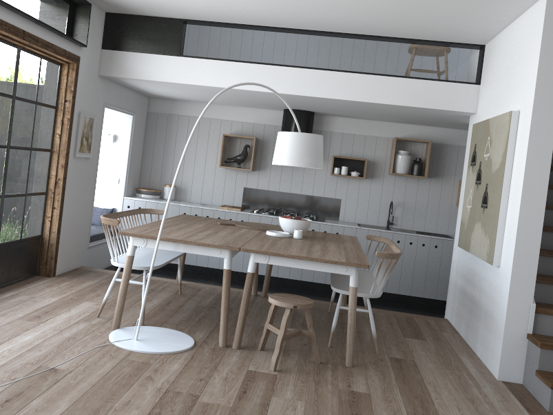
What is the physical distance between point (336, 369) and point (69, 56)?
12.6 ft

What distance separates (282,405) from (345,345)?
153 centimetres

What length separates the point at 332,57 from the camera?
6.41m

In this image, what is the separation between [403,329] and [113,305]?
2.68m

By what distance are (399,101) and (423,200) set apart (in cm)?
225

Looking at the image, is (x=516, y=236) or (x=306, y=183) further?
(x=306, y=183)

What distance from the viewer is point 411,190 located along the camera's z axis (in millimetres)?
8216

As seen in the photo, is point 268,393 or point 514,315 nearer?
point 268,393

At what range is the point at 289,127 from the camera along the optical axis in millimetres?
7910

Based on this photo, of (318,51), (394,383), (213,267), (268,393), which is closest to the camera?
(268,393)

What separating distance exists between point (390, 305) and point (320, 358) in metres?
3.16

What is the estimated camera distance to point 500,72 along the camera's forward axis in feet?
18.1

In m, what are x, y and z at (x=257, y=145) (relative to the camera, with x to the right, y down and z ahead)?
(-0.26, -0.85, 8.36)

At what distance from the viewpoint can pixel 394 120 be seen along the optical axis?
7.88 meters

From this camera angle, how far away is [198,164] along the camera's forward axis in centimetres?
844

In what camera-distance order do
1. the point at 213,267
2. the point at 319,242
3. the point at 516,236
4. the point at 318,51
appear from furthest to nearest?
the point at 213,267 → the point at 318,51 → the point at 319,242 → the point at 516,236

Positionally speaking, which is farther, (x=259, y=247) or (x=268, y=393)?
(x=259, y=247)

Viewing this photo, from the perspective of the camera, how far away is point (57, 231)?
6.07 m

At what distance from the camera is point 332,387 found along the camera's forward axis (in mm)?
3989

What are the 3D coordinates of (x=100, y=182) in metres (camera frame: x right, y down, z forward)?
(-2.34, -0.33, 8.00)

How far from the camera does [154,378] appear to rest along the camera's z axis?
3.74 m

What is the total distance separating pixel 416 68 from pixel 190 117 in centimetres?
338

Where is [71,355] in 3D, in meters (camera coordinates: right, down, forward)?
(-1.33, 0.96, 3.94)
